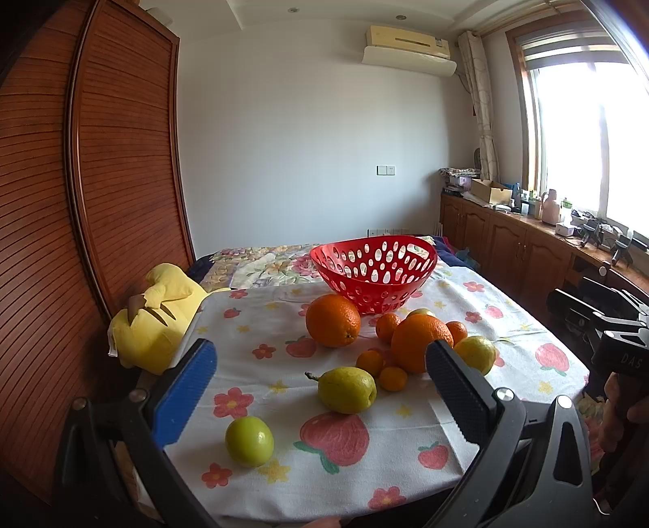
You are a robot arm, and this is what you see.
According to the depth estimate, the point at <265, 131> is 1.9 m from the camera.
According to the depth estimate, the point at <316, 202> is 2.2 m from the camera.
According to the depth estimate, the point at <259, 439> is 0.2 m from the camera.
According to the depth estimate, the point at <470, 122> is 1.8 m from the camera.
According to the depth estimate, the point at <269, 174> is 2.0 m from the camera.
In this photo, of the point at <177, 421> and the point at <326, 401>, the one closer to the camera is the point at <177, 421>.
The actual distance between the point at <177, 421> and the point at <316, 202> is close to 2.2 m.
